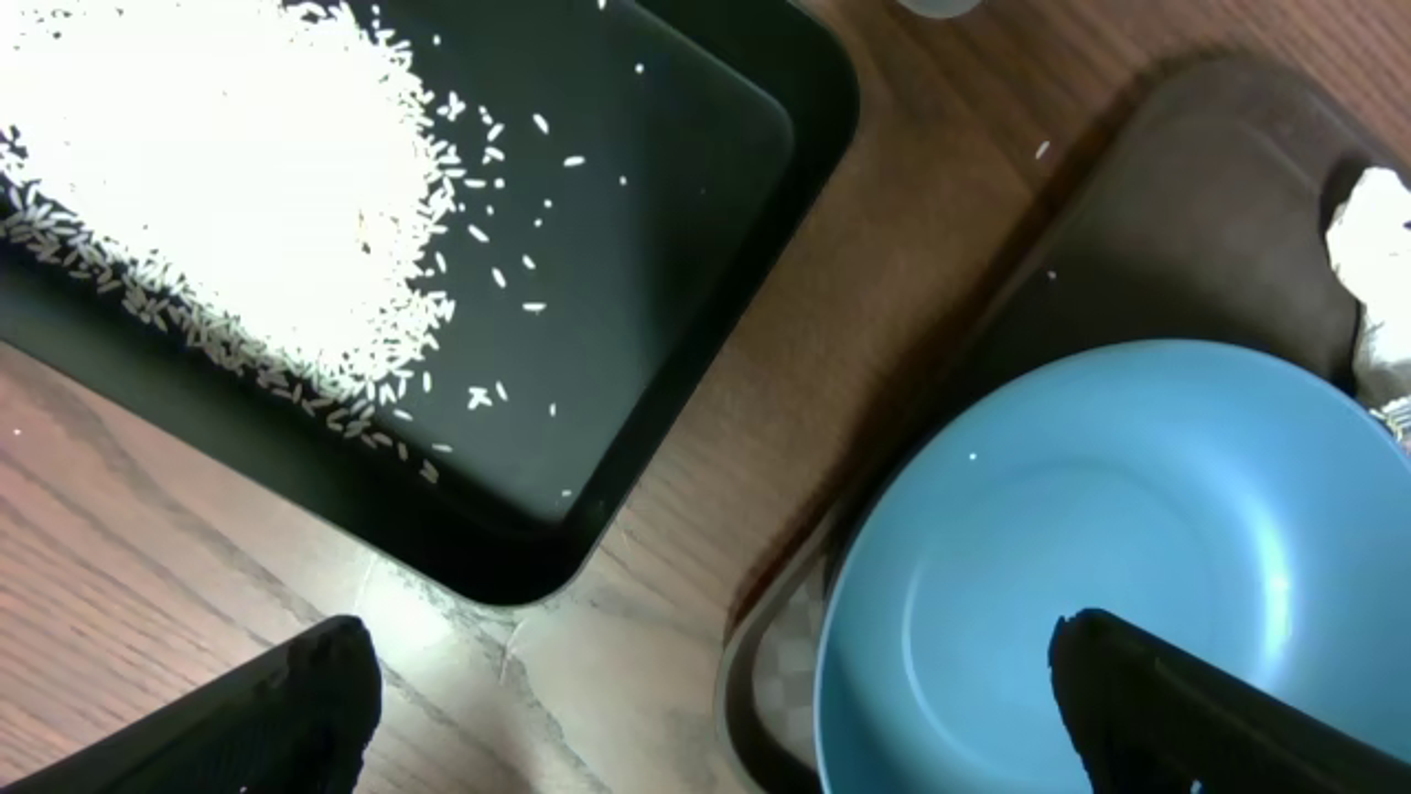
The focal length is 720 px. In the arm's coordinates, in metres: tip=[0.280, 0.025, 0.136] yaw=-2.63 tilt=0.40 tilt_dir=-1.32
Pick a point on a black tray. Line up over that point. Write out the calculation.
Black tray: at (660, 331)
Going straight down, the gripper lands at: (659, 469)
Offset right in the picture ≈ 0.000 m
Offset up in the picture ≈ 0.046 m
Picture right, in the arm's axes = (cos(yaw), sin(yaw)) = (cos(-2.63), sin(-2.63)) = (-0.872, -0.490)
Picture up, in the arm's axes = (-sin(yaw), cos(yaw)) = (0.490, -0.872)
Move = offset right × picture right + offset up × picture up = 0.000 × (-0.872, -0.490) + 0.046 × (0.490, -0.872) = (0.023, -0.040) m
Target = tip + move = (0.280, 0.025) + (0.023, -0.040) = (0.303, -0.015) m
Distance to move = √(0.023² + (-0.040)²) = 0.046 m
Lined up to begin with (within 0.02 m)? 0.046 ≥ 0.02, so no
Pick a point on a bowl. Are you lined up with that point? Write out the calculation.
Bowl: at (1103, 576)
Going straight down, the gripper lands at: (659, 469)
Offset right in the picture ≈ 0.157 m
Offset up in the picture ≈ -0.039 m
Picture right, in the arm's axes = (cos(yaw), sin(yaw)) = (cos(-2.63), sin(-2.63)) = (-0.872, -0.490)
Picture up, in the arm's axes = (-sin(yaw), cos(yaw)) = (0.490, -0.872)
Move = offset right × picture right + offset up × picture up = 0.157 × (-0.872, -0.490) + (-0.039) × (0.490, -0.872) = (-0.156, -0.043) m
Target = tip + move = (0.280, 0.025) + (-0.156, -0.043) = (0.124, -0.018) m
Distance to move = √((-0.156)² + (-0.043)²) = 0.162 m
Lined up (within 0.02 m)? 0.162 ≥ 0.02, so no
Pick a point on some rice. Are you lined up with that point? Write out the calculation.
Rice: at (199, 179)
Going straight down, the gripper lands at: (659, 469)
Offset right in the picture ≈ -0.142 m
Offset up in the picture ≈ 0.090 m
Picture right, in the arm's axes = (cos(yaw), sin(yaw)) = (cos(-2.63), sin(-2.63)) = (-0.872, -0.490)
Picture up, in the arm's axes = (-sin(yaw), cos(yaw)) = (0.490, -0.872)
Move = offset right × picture right + offset up × picture up = -0.142 × (-0.872, -0.490) + 0.090 × (0.490, -0.872) = (0.168, -0.009) m
Target = tip + move = (0.280, 0.025) + (0.168, -0.009) = (0.448, 0.016) m
Distance to move = √(0.168² + (-0.009)²) = 0.168 m
Lined up (within 0.02 m)? 0.168 ≥ 0.02, so no
